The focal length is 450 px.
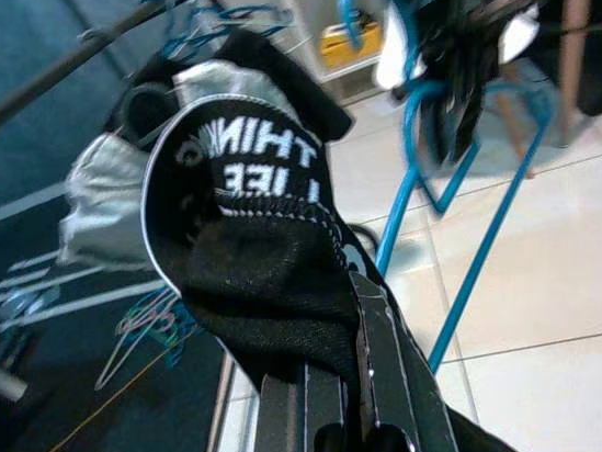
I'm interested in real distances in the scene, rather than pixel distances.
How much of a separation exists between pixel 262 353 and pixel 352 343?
1.6 cm

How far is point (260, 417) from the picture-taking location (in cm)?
6.8

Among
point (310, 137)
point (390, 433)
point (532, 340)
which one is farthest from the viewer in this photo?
point (532, 340)

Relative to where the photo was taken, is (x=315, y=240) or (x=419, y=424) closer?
(x=419, y=424)

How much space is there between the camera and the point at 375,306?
87mm

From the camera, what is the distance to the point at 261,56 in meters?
0.728

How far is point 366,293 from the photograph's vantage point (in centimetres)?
9.3

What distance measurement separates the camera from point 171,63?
72.0 cm

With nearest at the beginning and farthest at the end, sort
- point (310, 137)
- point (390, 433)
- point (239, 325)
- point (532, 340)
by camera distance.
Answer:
point (390, 433)
point (239, 325)
point (310, 137)
point (532, 340)

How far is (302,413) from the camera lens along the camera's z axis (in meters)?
0.067

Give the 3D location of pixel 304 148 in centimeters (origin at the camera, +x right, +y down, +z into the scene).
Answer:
(0.1, -1.9, 10.9)

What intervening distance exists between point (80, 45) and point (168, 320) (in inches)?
42.98

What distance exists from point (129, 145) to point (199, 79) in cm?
13.1

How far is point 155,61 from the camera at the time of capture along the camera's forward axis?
2.395 ft

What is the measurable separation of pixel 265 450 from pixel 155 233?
6.2cm

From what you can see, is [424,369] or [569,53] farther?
[569,53]

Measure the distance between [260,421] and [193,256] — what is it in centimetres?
4.0

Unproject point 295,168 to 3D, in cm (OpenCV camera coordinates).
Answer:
(-0.1, -1.3, 10.5)

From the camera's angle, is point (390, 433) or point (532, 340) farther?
point (532, 340)

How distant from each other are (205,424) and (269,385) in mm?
1181

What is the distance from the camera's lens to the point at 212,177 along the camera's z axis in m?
0.109

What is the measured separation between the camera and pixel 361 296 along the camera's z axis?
9.1 cm

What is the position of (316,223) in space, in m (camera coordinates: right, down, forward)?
(0.003, -0.001, 0.096)
